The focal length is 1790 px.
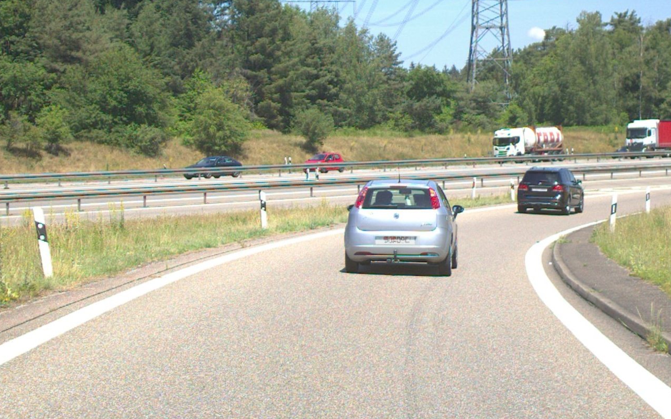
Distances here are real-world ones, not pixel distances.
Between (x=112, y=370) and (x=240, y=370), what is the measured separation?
3.30 feet

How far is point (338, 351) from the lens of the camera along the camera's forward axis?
15.8m

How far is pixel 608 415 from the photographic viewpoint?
39.1ft

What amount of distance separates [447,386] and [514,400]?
0.85m

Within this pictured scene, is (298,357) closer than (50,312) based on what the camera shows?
Yes

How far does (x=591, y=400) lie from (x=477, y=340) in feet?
14.6

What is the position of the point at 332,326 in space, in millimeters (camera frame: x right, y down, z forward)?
(-27, 1184, 18321)

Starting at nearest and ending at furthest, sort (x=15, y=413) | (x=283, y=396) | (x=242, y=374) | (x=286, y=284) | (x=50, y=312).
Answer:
1. (x=15, y=413)
2. (x=283, y=396)
3. (x=242, y=374)
4. (x=50, y=312)
5. (x=286, y=284)

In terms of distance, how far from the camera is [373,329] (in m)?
18.1

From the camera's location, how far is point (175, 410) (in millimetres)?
11754

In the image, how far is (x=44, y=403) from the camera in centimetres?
1193

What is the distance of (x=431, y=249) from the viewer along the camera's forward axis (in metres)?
26.4

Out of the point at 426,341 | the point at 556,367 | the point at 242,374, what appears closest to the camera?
the point at 242,374

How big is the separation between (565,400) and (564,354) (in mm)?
3337

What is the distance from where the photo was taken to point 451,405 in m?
12.3

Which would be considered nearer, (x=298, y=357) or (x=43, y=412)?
(x=43, y=412)

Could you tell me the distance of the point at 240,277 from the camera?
25.7m

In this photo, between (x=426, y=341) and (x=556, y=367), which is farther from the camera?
(x=426, y=341)

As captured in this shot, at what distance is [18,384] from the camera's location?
1296 cm

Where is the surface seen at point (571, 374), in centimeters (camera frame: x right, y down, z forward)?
(190, 132, 1443)

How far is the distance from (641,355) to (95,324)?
541cm

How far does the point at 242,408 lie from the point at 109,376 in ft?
6.38

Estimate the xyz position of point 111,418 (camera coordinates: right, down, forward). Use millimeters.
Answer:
(-1423, 1313, 11403)
